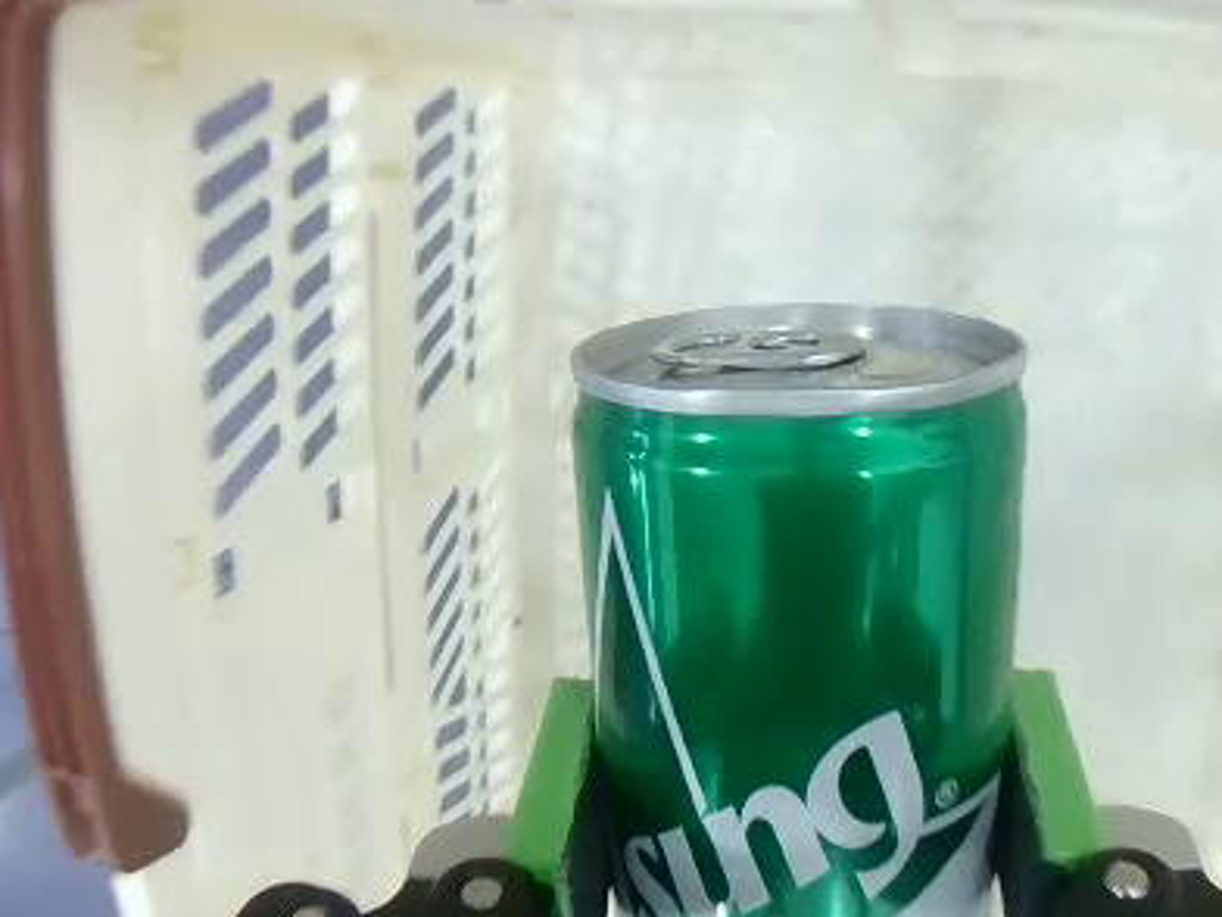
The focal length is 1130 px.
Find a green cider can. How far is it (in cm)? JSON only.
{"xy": [796, 469], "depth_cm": 10.6}
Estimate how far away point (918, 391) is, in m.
0.106
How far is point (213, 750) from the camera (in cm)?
19.3
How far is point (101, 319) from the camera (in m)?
0.154
